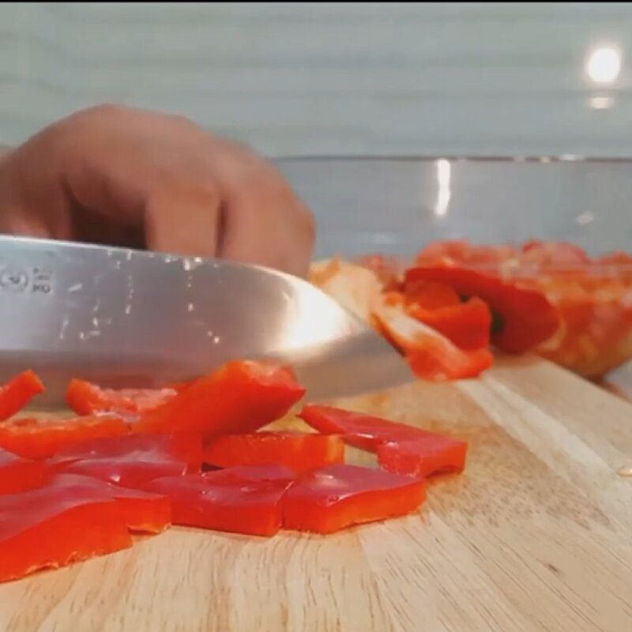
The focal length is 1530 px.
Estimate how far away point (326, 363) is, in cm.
50.7
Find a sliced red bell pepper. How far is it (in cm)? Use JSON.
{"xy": [227, 400], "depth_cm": 40.8}
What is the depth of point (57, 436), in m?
0.397
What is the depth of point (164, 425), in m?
0.411
